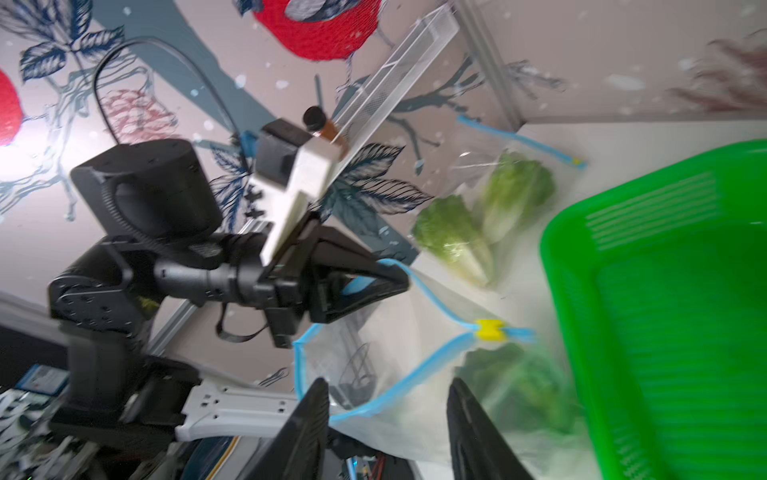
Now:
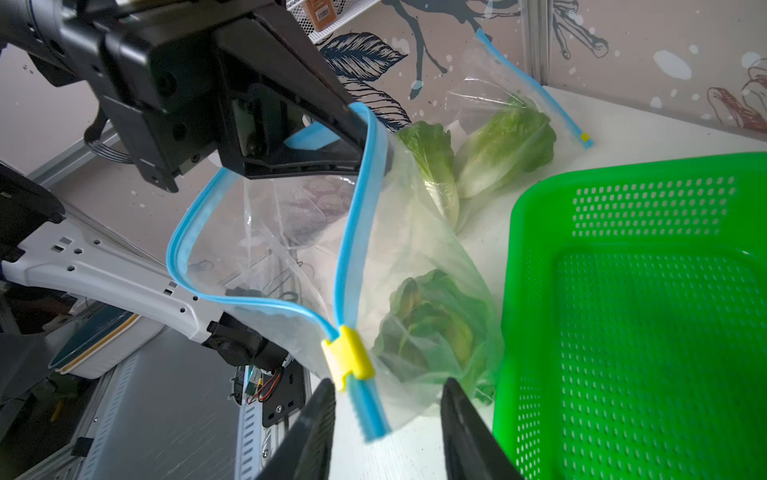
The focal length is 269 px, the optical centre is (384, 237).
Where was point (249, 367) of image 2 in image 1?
[351, 459]
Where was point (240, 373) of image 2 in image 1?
[345, 467]
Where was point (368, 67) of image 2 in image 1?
[378, 166]
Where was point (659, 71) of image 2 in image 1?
[617, 89]
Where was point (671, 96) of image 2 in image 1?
[636, 103]
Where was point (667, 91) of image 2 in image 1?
[630, 101]
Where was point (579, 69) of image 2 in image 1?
[548, 104]
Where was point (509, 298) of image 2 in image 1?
[564, 327]
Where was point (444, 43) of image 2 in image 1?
[430, 126]
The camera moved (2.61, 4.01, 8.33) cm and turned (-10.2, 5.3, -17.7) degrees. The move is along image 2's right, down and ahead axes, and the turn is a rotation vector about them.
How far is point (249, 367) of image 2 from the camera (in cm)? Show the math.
In image 1: (351, 459)
Lens distortion: small, but non-square pixels can throw off triangulation
Depth by eye ≈ 46.3 cm
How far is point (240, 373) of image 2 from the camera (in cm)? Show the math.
In image 1: (345, 467)
Lens distortion: small, but non-square pixels can throw off triangulation
Depth by eye ≈ 48.5 cm
